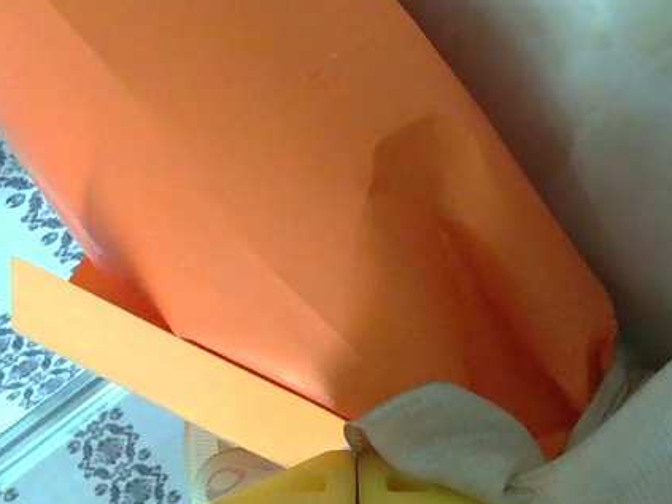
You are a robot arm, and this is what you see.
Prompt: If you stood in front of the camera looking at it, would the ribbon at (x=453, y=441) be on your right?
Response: No.

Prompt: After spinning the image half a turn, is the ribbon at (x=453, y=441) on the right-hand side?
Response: No.

